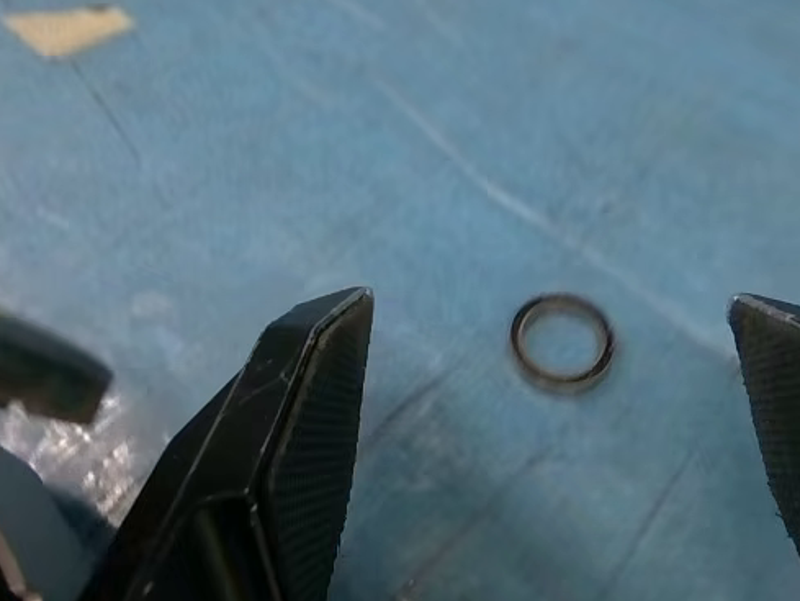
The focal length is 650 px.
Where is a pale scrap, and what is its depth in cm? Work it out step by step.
Location: (67, 30)
Edge pixels: (17, 37), (132, 26)
Span in pixels = √((132 − 17)² + (37 − 26)²) = 116 px
Physical span ≈ 3.2 cm
Depth = focal length × physical span / span in pixels = 650 × 3.2 / 116 = 17.9 cm
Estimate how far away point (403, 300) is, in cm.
13.4
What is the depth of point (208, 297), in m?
0.132
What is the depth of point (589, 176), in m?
0.159
